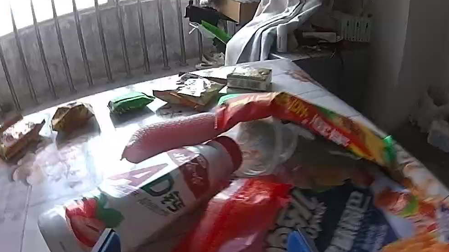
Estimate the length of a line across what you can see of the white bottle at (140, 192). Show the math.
Real size ≈ 5.3 cm
Edge pixels: (129, 170), (160, 229)
Size in pixels = √((160 - 129)² + (229 - 170)²) = 67 px
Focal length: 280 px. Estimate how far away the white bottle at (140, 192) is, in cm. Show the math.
Distance from the camera = focal length · real size / size in pixels = 280 · 5.3 / 67 = 22.1 cm
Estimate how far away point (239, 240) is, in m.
0.200
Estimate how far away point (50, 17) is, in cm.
151.4
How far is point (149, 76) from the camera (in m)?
2.013
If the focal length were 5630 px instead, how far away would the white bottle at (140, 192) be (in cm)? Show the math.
Distance from the camera = focal length · real size / size in pixels = 5630 · 5.3 / 67 = 445.4 cm
